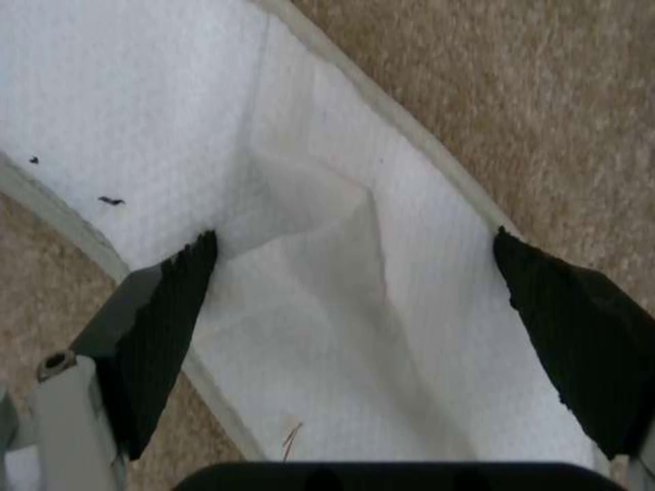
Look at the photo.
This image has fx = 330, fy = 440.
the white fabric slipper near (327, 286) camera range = 12.7 cm
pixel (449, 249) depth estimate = 13.3 cm
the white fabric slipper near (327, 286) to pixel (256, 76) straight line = 6.6 cm
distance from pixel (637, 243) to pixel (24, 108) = 23.8 cm
